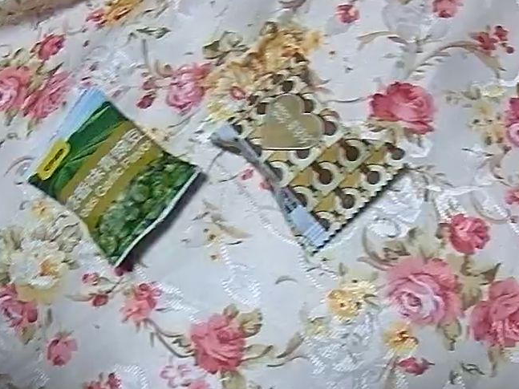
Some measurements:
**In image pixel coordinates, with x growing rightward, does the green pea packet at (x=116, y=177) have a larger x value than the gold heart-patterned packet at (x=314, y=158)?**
no

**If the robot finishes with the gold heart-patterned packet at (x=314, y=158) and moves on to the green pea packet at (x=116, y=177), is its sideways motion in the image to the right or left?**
left

